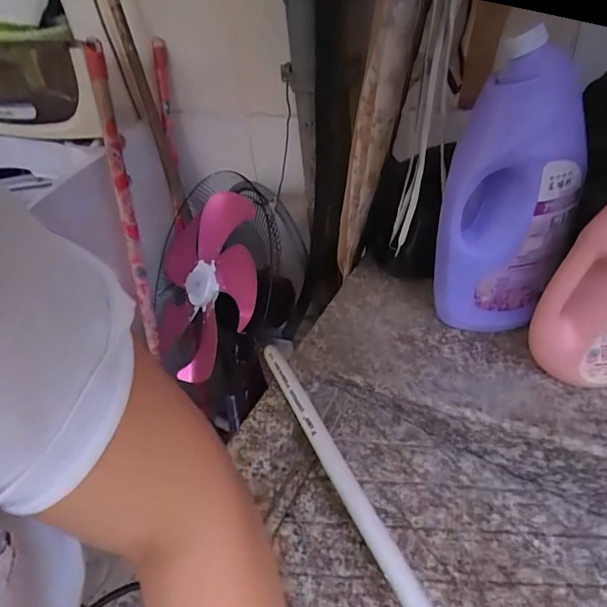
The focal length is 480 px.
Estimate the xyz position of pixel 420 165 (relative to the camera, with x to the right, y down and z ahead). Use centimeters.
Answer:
(13.9, -16.5, 56.7)

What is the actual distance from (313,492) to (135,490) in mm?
251

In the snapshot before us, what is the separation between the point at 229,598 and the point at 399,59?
1.537 ft

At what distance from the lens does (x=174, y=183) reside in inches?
37.87

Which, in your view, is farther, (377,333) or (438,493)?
(377,333)

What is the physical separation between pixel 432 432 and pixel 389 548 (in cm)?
16.2

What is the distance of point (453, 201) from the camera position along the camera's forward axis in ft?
1.531

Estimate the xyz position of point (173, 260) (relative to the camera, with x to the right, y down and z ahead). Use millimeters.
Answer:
(-281, -93, 1031)

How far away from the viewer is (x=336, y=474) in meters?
0.405

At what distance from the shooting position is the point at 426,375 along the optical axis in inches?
19.43

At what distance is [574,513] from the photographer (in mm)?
454

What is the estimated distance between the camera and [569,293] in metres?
0.414

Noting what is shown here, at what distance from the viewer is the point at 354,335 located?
1.786 feet

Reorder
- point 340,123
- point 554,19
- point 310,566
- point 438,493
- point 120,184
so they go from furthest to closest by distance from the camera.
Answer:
1. point 340,123
2. point 120,184
3. point 554,19
4. point 438,493
5. point 310,566

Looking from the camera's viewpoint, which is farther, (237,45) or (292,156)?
(292,156)

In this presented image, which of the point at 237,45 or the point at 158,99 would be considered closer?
the point at 237,45

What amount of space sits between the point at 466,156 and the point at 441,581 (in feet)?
1.215

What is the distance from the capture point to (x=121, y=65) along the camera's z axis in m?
0.914

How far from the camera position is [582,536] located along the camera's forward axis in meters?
0.440

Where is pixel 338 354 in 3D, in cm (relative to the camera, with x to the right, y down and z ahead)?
(4.0, 5.7, 53.2)

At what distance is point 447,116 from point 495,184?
24.6 cm

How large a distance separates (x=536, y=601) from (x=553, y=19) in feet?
1.926

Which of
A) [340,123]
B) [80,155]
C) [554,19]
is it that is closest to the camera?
[554,19]
